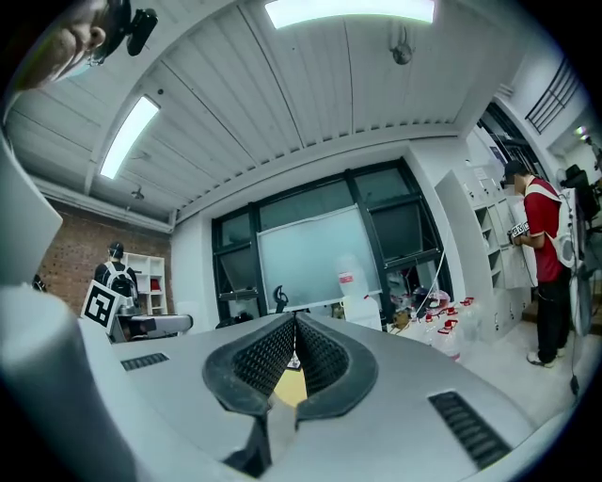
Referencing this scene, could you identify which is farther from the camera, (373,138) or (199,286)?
(199,286)

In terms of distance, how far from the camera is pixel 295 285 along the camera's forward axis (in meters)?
1.937

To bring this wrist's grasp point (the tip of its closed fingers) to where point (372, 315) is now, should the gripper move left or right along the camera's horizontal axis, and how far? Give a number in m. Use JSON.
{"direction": "right", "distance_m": 0.636}

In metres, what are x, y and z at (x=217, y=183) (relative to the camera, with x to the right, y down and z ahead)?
(-1.347, -0.974, 2.056)

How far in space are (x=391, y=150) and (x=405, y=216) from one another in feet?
3.202

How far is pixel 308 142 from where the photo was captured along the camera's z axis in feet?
5.619

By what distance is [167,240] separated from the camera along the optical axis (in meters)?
2.363

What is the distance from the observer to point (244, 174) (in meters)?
2.004

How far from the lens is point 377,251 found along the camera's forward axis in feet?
5.389

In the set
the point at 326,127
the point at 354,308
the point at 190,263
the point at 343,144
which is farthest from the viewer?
the point at 190,263

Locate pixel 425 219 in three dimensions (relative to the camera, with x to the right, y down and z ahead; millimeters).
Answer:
(1730, -311, 1577)

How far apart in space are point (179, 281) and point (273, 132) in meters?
2.925

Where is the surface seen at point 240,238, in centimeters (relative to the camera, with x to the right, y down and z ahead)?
(-106.2, -6.7, 243.5)

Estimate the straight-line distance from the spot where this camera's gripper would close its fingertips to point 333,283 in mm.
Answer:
1839

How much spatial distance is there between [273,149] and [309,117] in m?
0.637

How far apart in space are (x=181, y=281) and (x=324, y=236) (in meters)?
2.679

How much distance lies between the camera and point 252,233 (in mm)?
2158

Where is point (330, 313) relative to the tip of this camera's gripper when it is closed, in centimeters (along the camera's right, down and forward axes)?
(44.5, 96.7, 177.9)

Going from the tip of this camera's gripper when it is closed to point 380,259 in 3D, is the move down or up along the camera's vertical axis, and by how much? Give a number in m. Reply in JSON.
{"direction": "down", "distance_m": 0.156}

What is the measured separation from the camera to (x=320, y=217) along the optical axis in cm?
201.1

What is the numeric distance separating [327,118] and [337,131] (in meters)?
0.256

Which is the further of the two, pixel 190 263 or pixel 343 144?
pixel 190 263

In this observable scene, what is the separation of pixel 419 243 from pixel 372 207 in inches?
36.99

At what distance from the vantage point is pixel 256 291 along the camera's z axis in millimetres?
1981

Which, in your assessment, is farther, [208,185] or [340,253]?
[208,185]

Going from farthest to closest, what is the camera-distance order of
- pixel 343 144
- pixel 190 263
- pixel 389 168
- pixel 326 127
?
pixel 190 263, pixel 389 168, pixel 343 144, pixel 326 127

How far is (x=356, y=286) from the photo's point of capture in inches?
47.39
